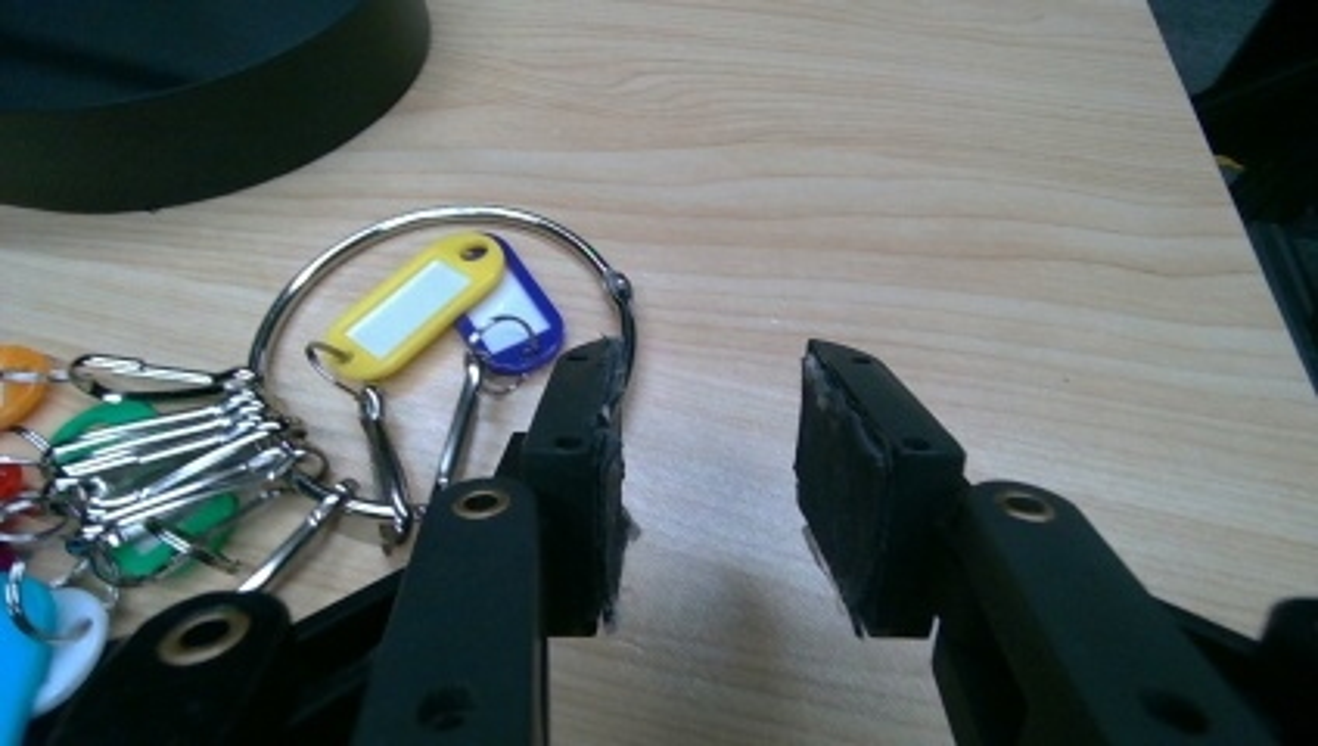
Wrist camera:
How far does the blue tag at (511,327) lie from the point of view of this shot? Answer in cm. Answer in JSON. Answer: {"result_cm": 15.2}
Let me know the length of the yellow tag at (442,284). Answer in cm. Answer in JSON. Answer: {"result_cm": 4.7}
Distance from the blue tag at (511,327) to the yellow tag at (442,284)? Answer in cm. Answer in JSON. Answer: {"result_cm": 2.1}
